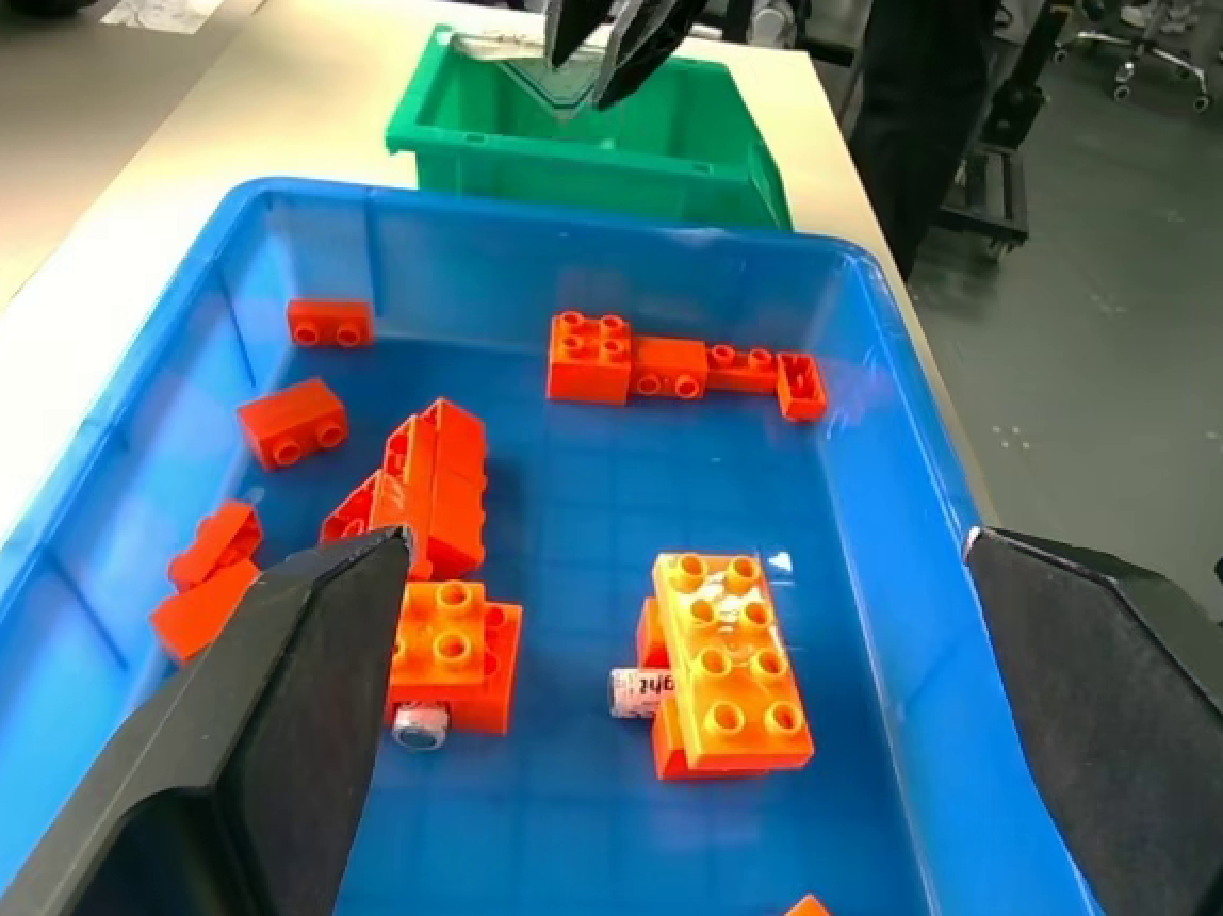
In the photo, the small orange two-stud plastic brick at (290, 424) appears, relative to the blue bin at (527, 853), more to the left.
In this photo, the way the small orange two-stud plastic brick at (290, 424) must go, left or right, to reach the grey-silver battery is right.
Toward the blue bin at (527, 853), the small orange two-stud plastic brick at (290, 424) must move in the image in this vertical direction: down.
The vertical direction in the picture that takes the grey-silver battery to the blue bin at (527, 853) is down.
